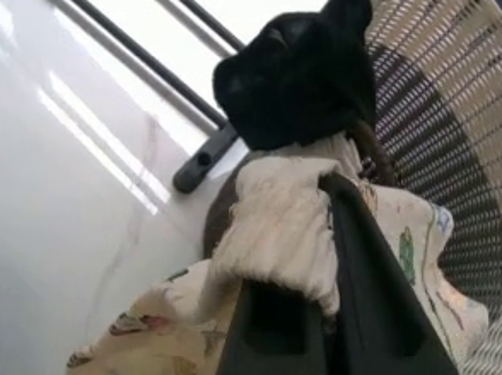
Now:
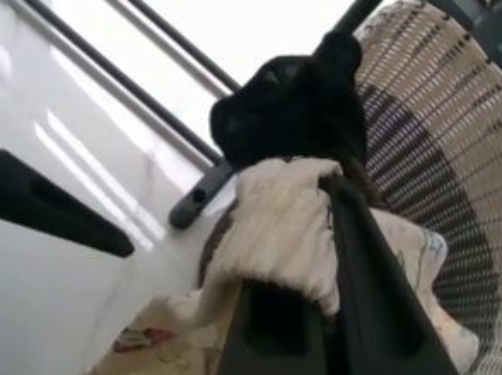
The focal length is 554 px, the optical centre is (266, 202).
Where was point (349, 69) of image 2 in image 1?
[358, 26]
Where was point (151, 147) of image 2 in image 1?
[154, 108]
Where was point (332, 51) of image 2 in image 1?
[340, 9]
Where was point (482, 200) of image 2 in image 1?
[494, 164]
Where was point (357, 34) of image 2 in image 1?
out of view
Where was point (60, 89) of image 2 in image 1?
[60, 50]
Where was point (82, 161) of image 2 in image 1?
[84, 124]
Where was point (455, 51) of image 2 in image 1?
[469, 8]
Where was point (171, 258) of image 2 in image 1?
[176, 222]
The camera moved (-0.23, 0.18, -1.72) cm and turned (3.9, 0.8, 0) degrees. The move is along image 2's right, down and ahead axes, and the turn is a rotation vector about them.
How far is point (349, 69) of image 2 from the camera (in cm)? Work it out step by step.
Same point in image 1: (358, 26)
Lens distortion: small
Without the rotation = (358, 26) rotated by (-3.9, -0.8, 0) degrees = (348, 67)
Shift in y = 67 - 69 = -2 px, too small to triangulate
Depth by eye ≈ 57.2 cm
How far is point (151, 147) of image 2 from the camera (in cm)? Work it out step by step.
Same point in image 1: (154, 108)
Lens distortion: small
Without the rotation = (154, 108) rotated by (-3.9, -0.8, 0) degrees = (147, 146)
Shift in x = 147 - 151 = -4 px, too small to triangulate
Depth by eye ≈ 95.2 cm
